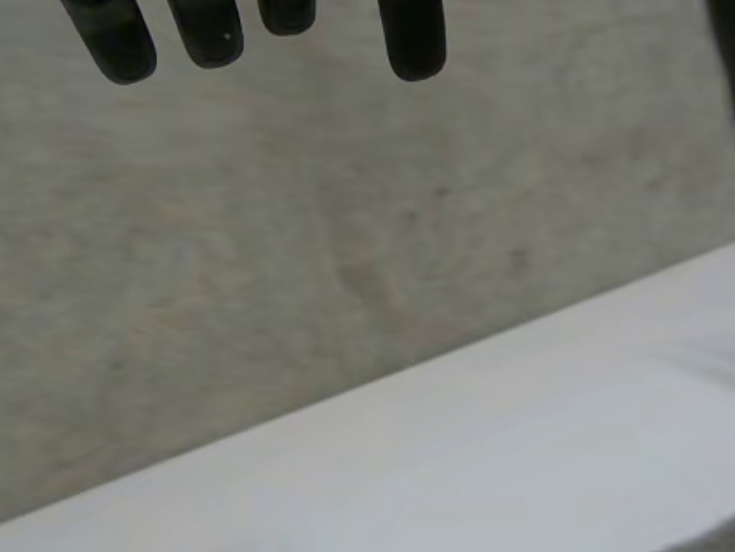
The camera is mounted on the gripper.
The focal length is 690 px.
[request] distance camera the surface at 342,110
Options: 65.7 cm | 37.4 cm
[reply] 65.7 cm
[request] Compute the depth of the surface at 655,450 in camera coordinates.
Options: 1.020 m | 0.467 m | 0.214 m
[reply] 0.467 m
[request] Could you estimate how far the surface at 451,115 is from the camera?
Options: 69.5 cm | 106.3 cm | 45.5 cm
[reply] 69.5 cm
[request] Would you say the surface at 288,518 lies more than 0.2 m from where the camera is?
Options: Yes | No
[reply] Yes
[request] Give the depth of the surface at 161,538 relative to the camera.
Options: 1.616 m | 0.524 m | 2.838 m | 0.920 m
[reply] 0.524 m
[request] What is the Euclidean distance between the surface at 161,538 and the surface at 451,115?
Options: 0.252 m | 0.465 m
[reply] 0.465 m
